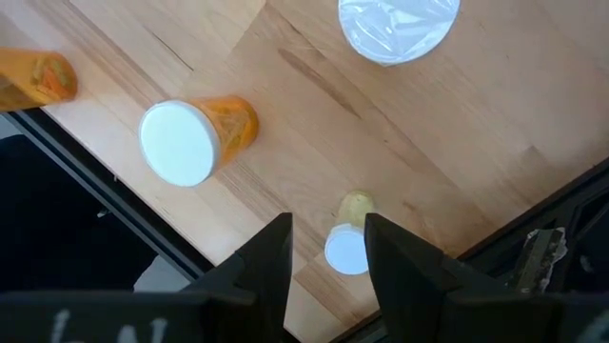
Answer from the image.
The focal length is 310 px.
Question: A scan reads the image's pixels row by row starting from the top. Which does it reach first, the orange bottle near <195, 138> or the small white-capped bottle near <347, 250>?
1: the orange bottle 2: the small white-capped bottle
Answer: 1

Question: If pixel rows were numbered from the bottom of the photo upward, which of the orange bottle near <195, 138> or the small white-capped bottle near <347, 250> would sit on a higher-numbered row?
1: the small white-capped bottle 2: the orange bottle
Answer: 2

Question: Relative to the gripper, which way, left or right in the camera view, is the orange bottle near <195, 138>'s sideways misalignment?
1: left 2: right
Answer: 1

Question: Suppose someone mistakenly exchanged the positions of the small white-capped bottle near <347, 250> and the orange bottle near <195, 138>. Would the orange bottle near <195, 138> end up on the right or left of the small white-capped bottle near <347, 250> from this camera's view?
1: right 2: left
Answer: 1

